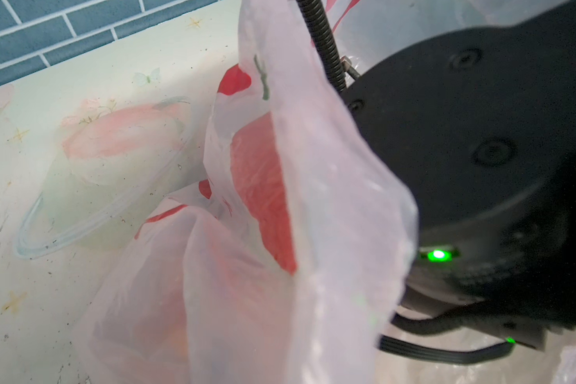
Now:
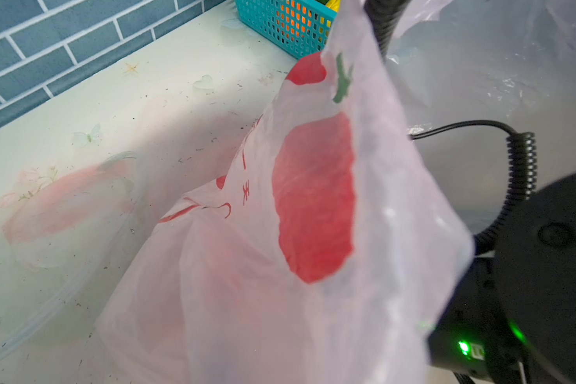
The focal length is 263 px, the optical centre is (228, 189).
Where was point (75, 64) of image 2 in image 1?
[143, 12]
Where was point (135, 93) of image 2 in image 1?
[195, 46]
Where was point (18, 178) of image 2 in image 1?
[81, 104]
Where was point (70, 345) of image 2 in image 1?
[112, 253]
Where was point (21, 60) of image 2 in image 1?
out of view
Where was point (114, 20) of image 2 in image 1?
out of view
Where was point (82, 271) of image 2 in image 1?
[129, 193]
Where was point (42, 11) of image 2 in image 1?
out of view
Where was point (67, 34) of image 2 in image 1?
out of view
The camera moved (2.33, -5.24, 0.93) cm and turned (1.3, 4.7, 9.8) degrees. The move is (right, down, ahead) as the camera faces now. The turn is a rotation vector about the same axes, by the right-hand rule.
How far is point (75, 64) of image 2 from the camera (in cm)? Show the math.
Same point in image 1: (143, 12)
Lens distortion: small, but non-square pixels can throw off triangulation
Depth ≈ 45.2 cm
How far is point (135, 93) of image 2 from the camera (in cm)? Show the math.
Same point in image 1: (195, 46)
Lens distortion: small, but non-square pixels can throw off triangulation
Depth ≈ 41.9 cm
